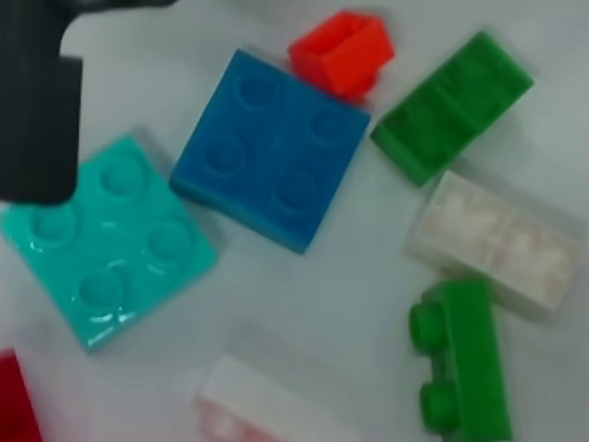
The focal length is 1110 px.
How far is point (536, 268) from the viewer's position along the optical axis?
22.2 centimetres

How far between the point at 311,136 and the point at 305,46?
2.0cm

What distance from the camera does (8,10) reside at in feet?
0.45

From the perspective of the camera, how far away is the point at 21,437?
0.20 meters

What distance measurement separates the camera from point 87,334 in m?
0.21

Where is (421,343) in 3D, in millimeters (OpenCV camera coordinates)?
(25, 24, 220)

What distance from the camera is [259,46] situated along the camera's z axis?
0.777 feet

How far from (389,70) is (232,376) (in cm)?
7.6

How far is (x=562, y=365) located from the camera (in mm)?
231

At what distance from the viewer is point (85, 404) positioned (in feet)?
0.70

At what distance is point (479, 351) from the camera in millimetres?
216

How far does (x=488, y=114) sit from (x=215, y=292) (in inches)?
2.66

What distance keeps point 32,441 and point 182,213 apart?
0.05 meters

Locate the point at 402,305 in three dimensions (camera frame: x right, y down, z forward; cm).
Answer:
(2.2, 1.7, 22.8)

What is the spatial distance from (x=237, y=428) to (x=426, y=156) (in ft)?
0.22

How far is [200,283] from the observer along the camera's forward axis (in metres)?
0.22

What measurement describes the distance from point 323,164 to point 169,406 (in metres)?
0.06

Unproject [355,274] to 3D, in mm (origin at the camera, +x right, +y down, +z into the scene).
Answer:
(12, 11, 228)
